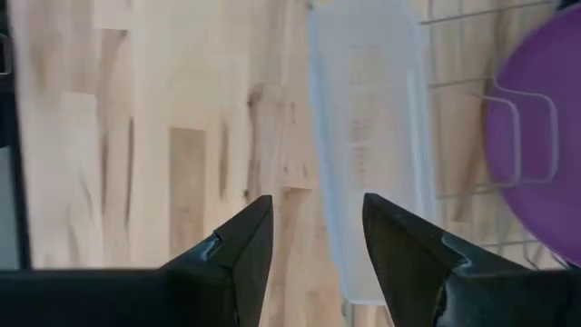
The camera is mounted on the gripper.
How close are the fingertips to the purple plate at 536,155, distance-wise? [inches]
10.6 inches

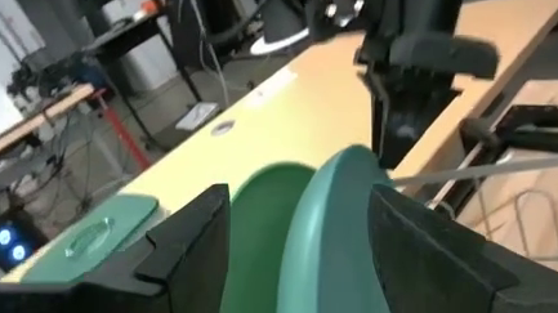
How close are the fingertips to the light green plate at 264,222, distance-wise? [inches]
7.8 inches

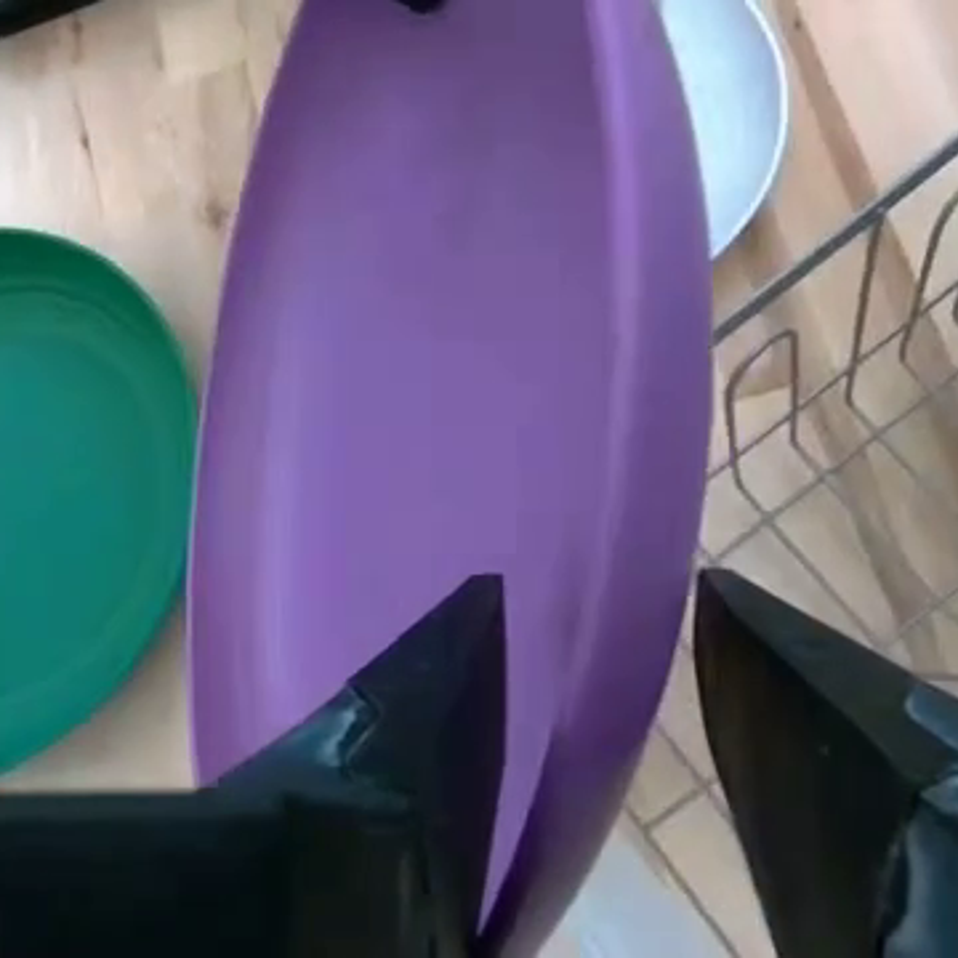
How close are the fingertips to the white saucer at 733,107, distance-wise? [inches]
13.2 inches

